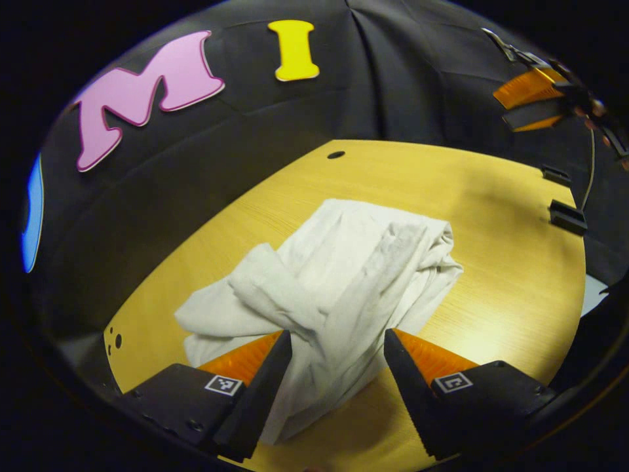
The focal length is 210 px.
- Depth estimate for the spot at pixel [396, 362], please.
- 10cm
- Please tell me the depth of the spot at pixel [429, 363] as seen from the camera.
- 8cm
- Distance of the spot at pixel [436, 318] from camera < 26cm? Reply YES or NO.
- YES
